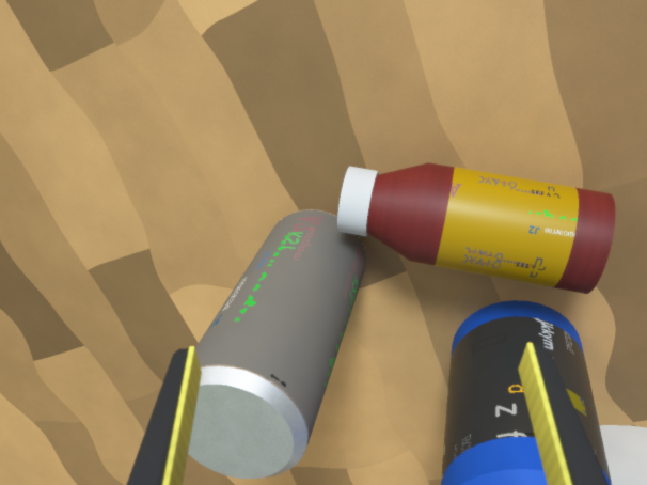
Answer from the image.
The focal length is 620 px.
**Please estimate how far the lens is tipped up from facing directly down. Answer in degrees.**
31

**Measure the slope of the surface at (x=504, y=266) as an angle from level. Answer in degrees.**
22

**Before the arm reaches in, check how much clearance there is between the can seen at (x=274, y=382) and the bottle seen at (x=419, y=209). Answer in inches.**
0.2

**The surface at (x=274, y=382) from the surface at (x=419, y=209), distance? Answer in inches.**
3.9

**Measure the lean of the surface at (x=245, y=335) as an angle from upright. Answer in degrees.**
0

